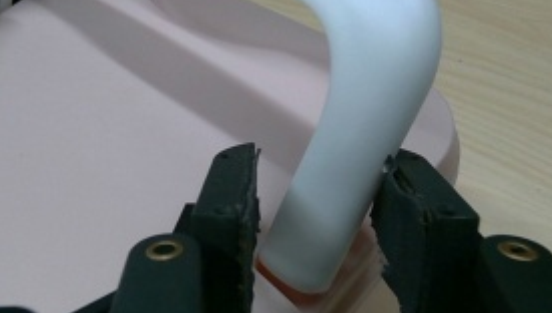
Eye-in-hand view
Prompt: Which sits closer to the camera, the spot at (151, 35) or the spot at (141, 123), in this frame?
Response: the spot at (141, 123)

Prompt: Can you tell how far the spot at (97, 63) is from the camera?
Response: 7.8 inches

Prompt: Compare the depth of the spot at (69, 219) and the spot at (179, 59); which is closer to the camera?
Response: the spot at (69, 219)

